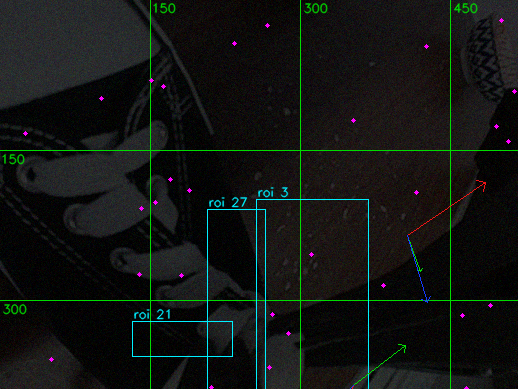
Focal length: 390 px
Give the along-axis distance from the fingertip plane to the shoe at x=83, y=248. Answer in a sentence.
The remaining forward travel before the fingers are even with the shoe at x=83, y=248 is 18 mm.
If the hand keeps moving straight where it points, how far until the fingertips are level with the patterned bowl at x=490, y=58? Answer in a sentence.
Depth-wise, along the approach, the patterned bowl at x=490, y=58 lies in front of the fingers by 292 mm.
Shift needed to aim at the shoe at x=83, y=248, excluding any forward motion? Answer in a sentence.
The end effector points straight at the shoe at x=83, y=248 after shifting 37 mm left and 22 mm up.
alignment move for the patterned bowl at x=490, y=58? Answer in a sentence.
Pointing the fingers straight at the patterned bowl at x=490, y=58 calls for a shift of 293 mm right and 42 mm up.
